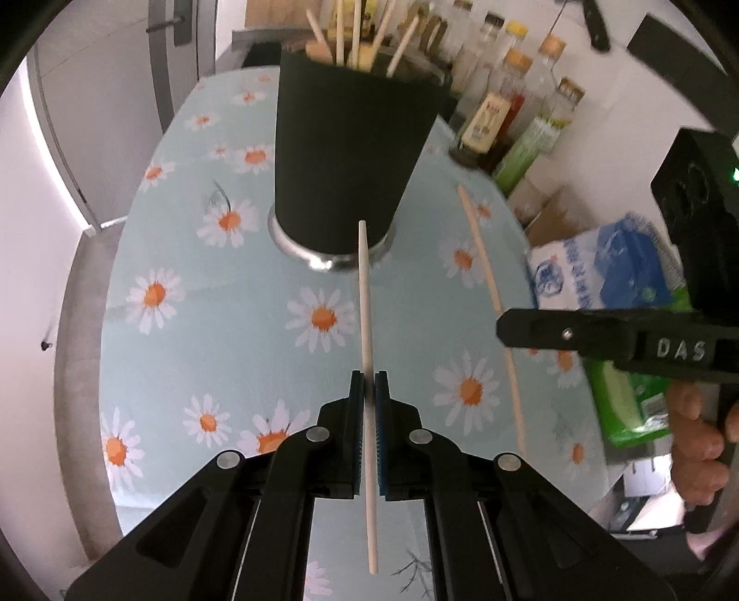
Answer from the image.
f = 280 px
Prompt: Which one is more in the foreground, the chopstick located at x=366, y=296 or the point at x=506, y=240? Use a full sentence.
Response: Of the chopstick located at x=366, y=296 and the point at x=506, y=240, nearest the camera position is the chopstick located at x=366, y=296.

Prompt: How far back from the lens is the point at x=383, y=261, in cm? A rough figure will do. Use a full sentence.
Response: The point at x=383, y=261 is at a depth of 25 cm.

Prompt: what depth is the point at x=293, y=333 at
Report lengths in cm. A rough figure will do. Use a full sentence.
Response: In this image, the depth of the point at x=293, y=333 is roughly 21 cm.

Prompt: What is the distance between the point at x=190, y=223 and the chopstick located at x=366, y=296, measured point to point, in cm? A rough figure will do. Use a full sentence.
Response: Between the point at x=190, y=223 and the chopstick located at x=366, y=296, the distance is 21 cm.

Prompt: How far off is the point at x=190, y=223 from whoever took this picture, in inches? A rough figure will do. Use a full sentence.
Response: In this image, the depth of the point at x=190, y=223 is roughly 9 in.

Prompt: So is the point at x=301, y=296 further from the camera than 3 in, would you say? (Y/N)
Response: Y.

